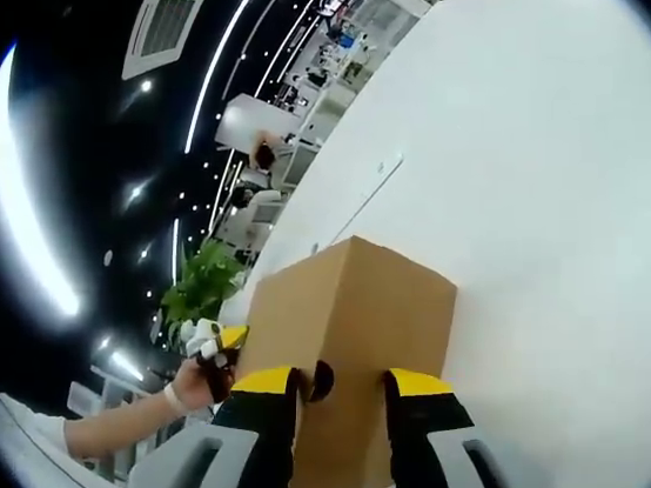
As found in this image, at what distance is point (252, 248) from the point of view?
629.3 cm

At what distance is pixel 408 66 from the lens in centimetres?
42.8

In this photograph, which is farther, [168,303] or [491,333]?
[168,303]

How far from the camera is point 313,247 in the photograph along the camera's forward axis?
513 millimetres

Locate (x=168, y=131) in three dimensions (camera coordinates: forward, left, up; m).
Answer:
(3.166, 2.573, 1.903)

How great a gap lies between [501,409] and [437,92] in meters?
0.372

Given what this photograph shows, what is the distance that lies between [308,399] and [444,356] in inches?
4.01

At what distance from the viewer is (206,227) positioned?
531.0cm

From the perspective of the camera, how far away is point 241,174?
17.311 feet

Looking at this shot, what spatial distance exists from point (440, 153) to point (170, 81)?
161.68 inches

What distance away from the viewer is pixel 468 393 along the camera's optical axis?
0.114 m

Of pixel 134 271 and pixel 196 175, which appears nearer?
pixel 134 271

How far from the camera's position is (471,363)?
0.123m

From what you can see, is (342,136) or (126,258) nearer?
(342,136)

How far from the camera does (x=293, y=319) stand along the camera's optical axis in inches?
5.91

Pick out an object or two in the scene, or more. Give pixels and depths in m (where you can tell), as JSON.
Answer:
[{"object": "green plant", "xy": [199, 286], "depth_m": 0.646}, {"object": "strip", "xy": [376, 188], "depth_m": 0.348}, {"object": "white table", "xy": [549, 149]}]

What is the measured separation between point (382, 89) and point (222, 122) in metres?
5.292

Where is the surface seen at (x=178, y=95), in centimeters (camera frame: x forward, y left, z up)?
(290.1, 234.1, 240.5)
